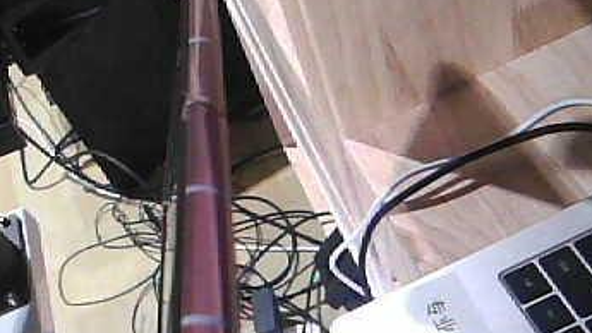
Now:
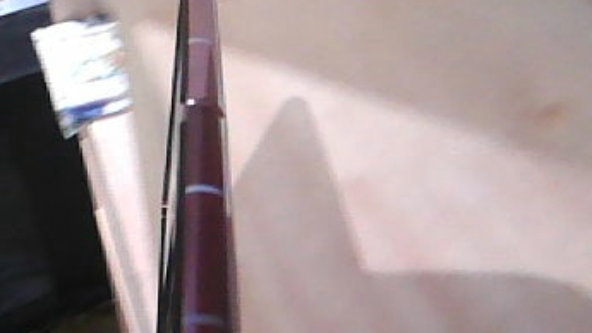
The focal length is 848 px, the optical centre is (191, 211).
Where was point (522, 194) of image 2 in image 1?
out of view
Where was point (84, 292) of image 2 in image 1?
[231, 98]
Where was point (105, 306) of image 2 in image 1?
[256, 111]
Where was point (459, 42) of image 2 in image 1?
out of view
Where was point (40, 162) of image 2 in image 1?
out of view
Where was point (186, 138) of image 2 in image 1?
moved
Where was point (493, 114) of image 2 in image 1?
out of view
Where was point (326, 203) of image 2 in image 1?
out of view
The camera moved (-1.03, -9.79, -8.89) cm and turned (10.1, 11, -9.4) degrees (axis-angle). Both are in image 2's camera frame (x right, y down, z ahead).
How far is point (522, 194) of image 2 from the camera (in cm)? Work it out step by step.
In image 1: out of view, so can't triangulate
Depth ≈ 29.9 cm
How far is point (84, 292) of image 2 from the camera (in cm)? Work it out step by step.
In image 1: (231, 98)
Lens distortion: small
With the camera's turn undone = (231, 98) rotated by (-10.1, -11, 9.4) degrees = (74, 242)
Parallax in y = 242 - 292 = -50 px
Pixels from centre = 242 - 211 = 31 px
Depth = (focal length · move down - pixels from centre · move ahead) / parallax = (848 · (-9.79) - 31 · (-8.89)) / (-50) = (-8301.92 - (-275.59)) / (-50) = -8026.33 / (-50) = 160.5 cm
